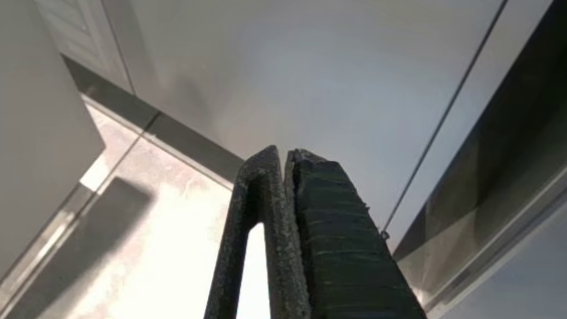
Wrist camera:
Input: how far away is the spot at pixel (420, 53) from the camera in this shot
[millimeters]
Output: about 404 mm
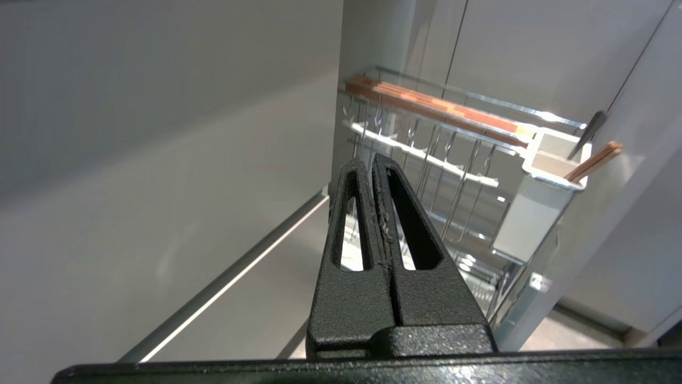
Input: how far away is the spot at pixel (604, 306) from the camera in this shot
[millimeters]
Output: about 817 mm
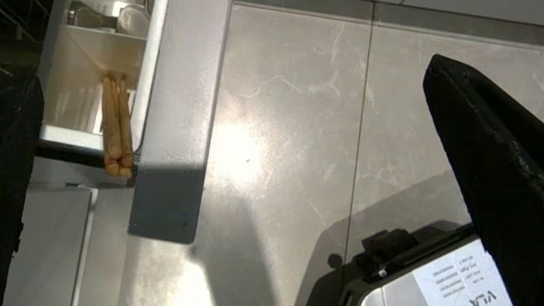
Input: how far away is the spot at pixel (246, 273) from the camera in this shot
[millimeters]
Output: about 873 mm
